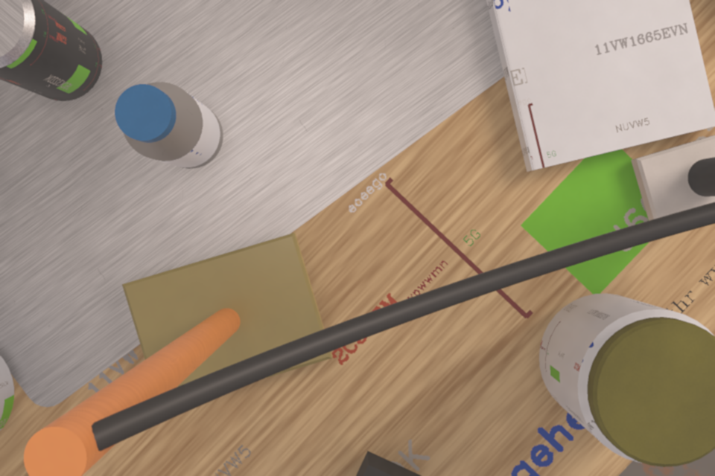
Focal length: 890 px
depth of the jar near (634, 377) - 18.8 in.
depth of the bottle near (168, 125) - 18.5 in.
the surface at (602, 24) distance from viewpoint - 22.9 in.
